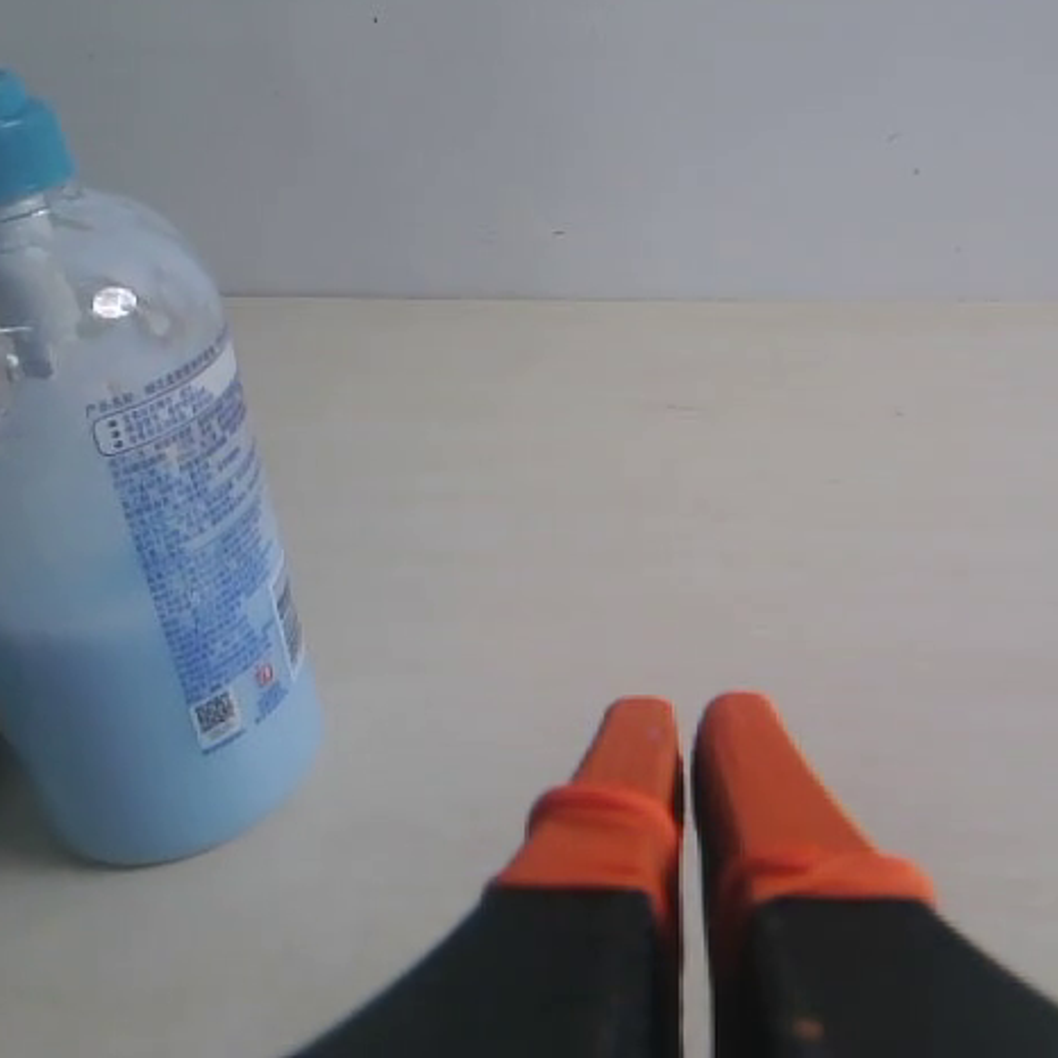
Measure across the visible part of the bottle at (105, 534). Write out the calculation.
Real size ≈ 22.0 cm
Opposite edges: (1, 72), (180, 860)
Apparent size = √((180 − 1)² + (860 − 72)²) = 808 px
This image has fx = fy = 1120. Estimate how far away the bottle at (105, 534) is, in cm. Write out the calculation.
Depth = focal length × real size / apparent size = 1120 × 22.0 / 808 = 30.5 cm
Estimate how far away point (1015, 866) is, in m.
0.329
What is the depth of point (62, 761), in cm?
31.3
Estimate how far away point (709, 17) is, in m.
0.584
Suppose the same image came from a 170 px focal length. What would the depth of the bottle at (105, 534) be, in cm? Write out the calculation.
Depth = focal length × real size / apparent size = 170 × 22.0 / 808 = 4.6 cm
